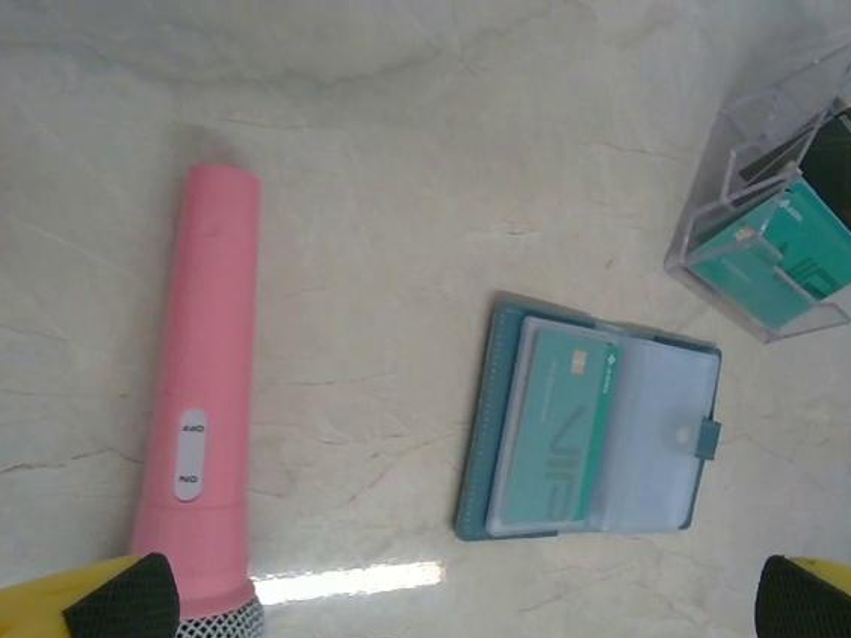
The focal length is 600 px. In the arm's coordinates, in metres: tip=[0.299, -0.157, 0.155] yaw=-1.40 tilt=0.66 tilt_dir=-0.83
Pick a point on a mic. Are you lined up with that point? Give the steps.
Mic: at (192, 510)
Spot straight below the gripper: (248, 428)
Error right in the picture: about -0.025 m
Error up in the picture: about -0.015 m
Picture right, in the arm's axes = (cos(yaw), sin(yaw)) = (cos(-1.40), sin(-1.40)) = (0.170, -0.985)
Picture up, in the arm's axes = (-sin(yaw), cos(yaw)) = (0.985, 0.170)
Move = error right * picture right + error up * picture up = -0.025 * (0.170, -0.985) + (-0.015) * (0.985, 0.170) = (-0.019, 0.022) m
New position = tip + move = (0.299, -0.157) + (-0.019, 0.022) = (0.280, -0.135) m
Length of the move = sqrt((-0.019)^2 + 0.022^2) = 0.029 m
Lined up (within 0.02 m)? 0.029 >= 0.02, so no
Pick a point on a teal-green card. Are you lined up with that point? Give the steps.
Teal-green card: at (558, 439)
Spot straight below the gripper: (248, 428)
Error right in the picture: about 0.131 m
Error up in the picture: about -0.018 m
Picture right, in the arm's axes = (cos(yaw), sin(yaw)) = (cos(-1.40), sin(-1.40)) = (0.170, -0.985)
Picture up, in the arm's axes = (-sin(yaw), cos(yaw)) = (0.985, 0.170)
Move = error right * picture right + error up * picture up = 0.131 * (0.170, -0.985) + (-0.018) * (0.985, 0.170) = (0.005, -0.132) m
New position = tip + move = (0.299, -0.157) + (0.005, -0.132) = (0.304, -0.289) m
Length of the move = sqrt(0.005^2 + (-0.132)^2) = 0.132 m
Lined up (within 0.02 m)? 0.132 >= 0.02, so no
